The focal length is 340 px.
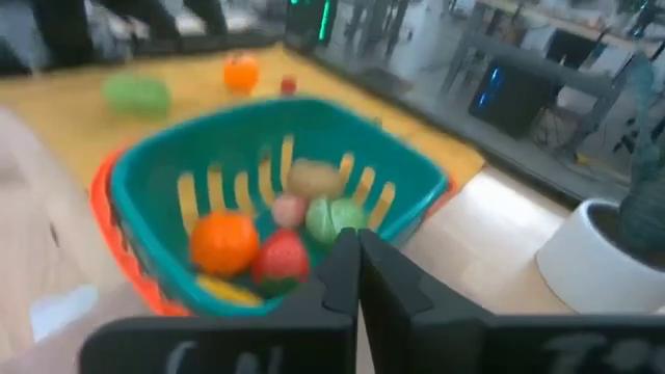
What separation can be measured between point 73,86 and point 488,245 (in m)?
0.527

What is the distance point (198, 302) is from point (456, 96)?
3246mm

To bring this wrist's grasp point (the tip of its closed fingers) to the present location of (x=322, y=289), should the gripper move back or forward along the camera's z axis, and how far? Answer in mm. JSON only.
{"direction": "back", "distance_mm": 45}

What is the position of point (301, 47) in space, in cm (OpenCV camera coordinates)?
(-5.9, -27.8, 67.6)

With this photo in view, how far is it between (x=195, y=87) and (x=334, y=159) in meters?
0.256

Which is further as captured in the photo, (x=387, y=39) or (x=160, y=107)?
(x=387, y=39)

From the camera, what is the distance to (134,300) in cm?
23.0

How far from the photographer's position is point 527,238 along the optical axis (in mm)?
382

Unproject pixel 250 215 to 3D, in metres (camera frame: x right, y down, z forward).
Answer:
(-0.074, 0.026, 0.313)

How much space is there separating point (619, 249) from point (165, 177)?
37.6 cm

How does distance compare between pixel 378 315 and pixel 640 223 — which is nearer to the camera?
pixel 378 315

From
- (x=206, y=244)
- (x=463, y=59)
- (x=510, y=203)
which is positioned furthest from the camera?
(x=463, y=59)

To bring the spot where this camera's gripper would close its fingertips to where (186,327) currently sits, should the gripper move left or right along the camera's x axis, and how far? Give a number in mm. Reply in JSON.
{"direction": "left", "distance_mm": 26}

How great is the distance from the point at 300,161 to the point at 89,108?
26.5cm

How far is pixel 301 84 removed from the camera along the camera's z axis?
0.554 meters

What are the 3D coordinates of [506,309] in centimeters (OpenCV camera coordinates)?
(15.5, 10.8, 29.9)

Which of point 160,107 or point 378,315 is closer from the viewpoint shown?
point 378,315

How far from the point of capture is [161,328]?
35 millimetres

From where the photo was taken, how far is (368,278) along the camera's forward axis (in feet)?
0.278

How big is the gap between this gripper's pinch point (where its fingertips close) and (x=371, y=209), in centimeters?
22.9

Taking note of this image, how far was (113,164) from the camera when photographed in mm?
212

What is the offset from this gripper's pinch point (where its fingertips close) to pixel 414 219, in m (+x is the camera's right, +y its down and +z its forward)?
(0.042, 0.002, 0.106)

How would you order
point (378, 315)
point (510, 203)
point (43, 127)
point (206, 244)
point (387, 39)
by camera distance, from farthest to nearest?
point (387, 39) > point (510, 203) > point (43, 127) > point (206, 244) > point (378, 315)

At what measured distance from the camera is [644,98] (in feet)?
0.935

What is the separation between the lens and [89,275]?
24.4cm

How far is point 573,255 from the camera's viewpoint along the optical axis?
320 millimetres

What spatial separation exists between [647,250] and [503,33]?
2.939 metres
